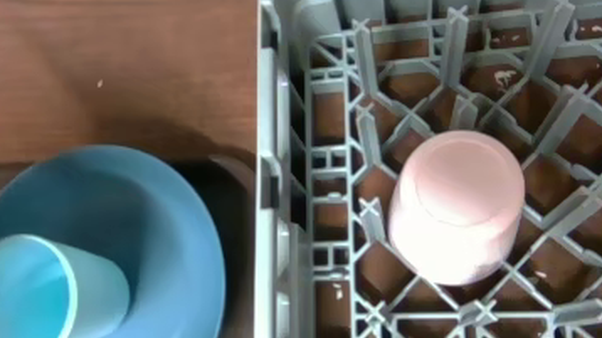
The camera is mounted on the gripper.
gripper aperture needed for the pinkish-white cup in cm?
Roughly 5.8 centimeters.

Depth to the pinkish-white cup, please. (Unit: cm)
Roughly 25.4 centimeters.

